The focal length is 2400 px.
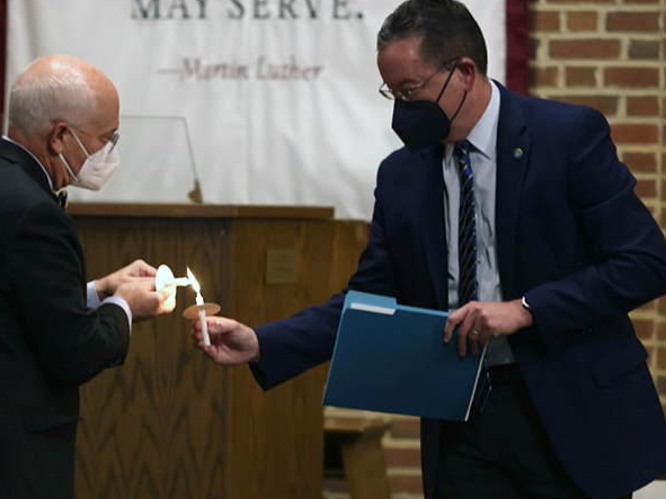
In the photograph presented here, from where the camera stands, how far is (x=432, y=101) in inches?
180

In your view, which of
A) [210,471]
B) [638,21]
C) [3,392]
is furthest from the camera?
[638,21]

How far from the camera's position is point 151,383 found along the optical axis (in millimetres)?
6658

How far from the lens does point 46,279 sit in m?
3.95

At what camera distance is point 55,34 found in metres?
8.88

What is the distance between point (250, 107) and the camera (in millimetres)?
8772

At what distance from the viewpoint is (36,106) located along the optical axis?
4.27 m

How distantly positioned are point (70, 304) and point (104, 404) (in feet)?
8.88

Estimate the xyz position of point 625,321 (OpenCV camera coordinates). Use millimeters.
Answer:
(551, 136, 4513)

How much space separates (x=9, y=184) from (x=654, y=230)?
1179 millimetres

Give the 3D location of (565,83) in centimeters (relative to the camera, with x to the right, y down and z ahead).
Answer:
(83, -59, 855)

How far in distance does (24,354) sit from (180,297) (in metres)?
2.69

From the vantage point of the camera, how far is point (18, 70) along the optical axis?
8.93 metres

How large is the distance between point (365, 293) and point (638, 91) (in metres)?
4.05

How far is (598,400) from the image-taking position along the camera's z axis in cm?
437

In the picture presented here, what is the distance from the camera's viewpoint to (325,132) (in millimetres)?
8667

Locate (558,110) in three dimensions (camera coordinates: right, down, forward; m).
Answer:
(0.43, -0.26, 4.53)

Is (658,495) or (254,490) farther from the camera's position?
(254,490)

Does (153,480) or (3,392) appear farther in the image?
(153,480)

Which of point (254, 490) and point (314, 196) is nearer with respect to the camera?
point (254, 490)

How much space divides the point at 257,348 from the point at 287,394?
2.27 m

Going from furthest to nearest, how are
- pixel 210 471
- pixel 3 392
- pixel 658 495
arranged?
1. pixel 210 471
2. pixel 658 495
3. pixel 3 392

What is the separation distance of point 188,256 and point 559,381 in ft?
8.08
